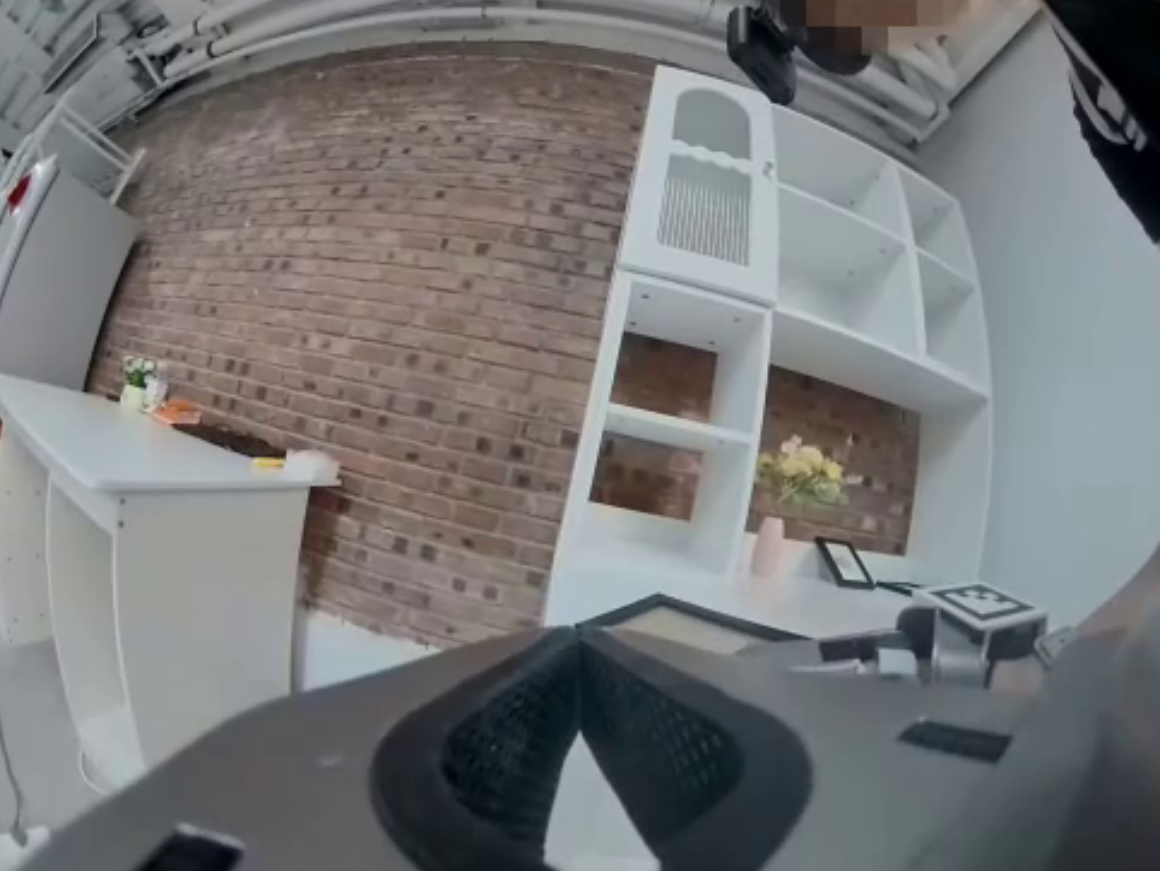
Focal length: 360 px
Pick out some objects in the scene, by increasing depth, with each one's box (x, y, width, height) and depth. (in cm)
white desk: [544, 544, 368, 94]; 52.0 cm
white shelf cabinet: [554, 67, 438, 527]; 59.0 cm
pink vase: [751, 515, 34, 62]; 67.5 cm
small potted plant: [751, 436, 91, 139]; 67.9 cm

